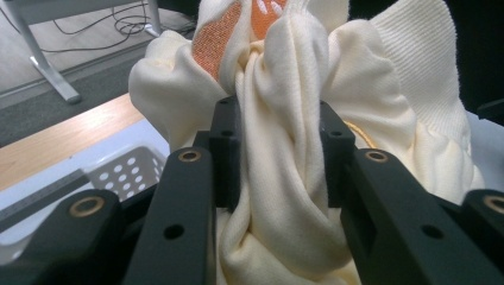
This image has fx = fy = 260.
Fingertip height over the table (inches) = 8.7
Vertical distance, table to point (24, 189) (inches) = 0.0
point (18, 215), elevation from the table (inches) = 3.3
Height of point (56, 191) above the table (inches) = 3.6
